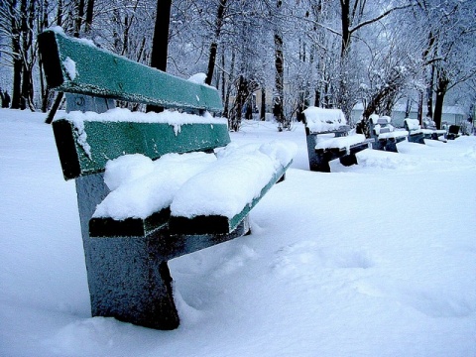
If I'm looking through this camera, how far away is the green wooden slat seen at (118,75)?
Approximately 4.9 ft.

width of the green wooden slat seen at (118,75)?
Approximately 0.5 ft.

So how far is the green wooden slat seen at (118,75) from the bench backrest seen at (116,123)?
Approximately 0.7 ft.

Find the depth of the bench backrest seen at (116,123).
Approximately 4.4 ft.

